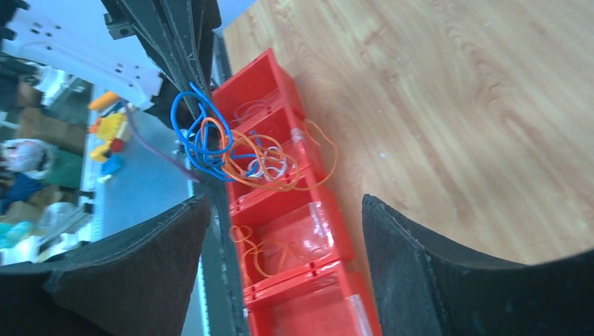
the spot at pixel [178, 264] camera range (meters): 0.11
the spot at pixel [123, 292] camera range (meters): 0.08
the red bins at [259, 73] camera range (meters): 0.53
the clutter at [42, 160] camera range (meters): 2.52
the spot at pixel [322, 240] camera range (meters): 0.43
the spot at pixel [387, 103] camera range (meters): 0.44
